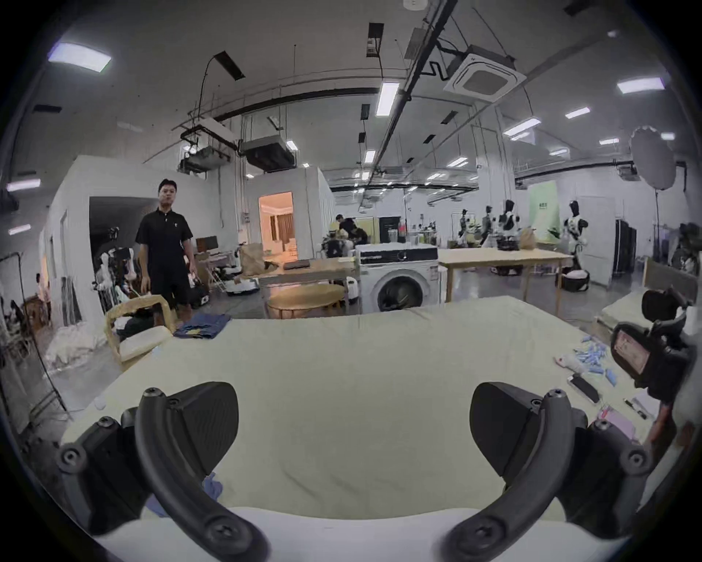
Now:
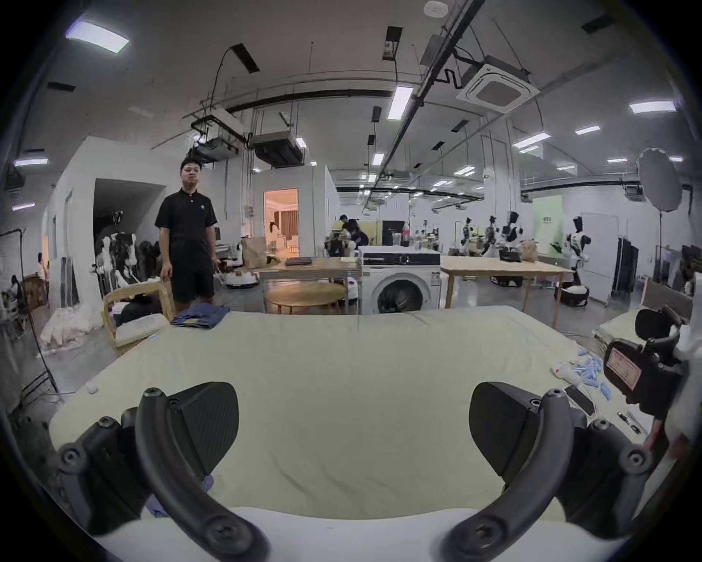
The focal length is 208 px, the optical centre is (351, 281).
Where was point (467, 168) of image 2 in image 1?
[459, 159]
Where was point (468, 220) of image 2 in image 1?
[464, 211]
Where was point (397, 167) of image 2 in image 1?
[389, 163]
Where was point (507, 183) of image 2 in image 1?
[500, 171]
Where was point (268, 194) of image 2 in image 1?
[263, 199]
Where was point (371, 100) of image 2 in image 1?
[359, 98]
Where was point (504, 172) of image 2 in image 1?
[497, 161]
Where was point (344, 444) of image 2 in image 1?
[349, 445]
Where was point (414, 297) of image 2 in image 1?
[415, 293]
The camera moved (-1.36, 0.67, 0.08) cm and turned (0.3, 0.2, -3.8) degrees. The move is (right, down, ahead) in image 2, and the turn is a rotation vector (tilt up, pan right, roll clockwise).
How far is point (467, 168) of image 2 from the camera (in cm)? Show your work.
Match in image 1: (459, 159)
Lens distortion: too large to triangulate
Depth ≈ 600.4 cm
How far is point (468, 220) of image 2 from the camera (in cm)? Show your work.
Match in image 1: (464, 211)
Lens distortion: too large to triangulate
Depth ≈ 583.7 cm
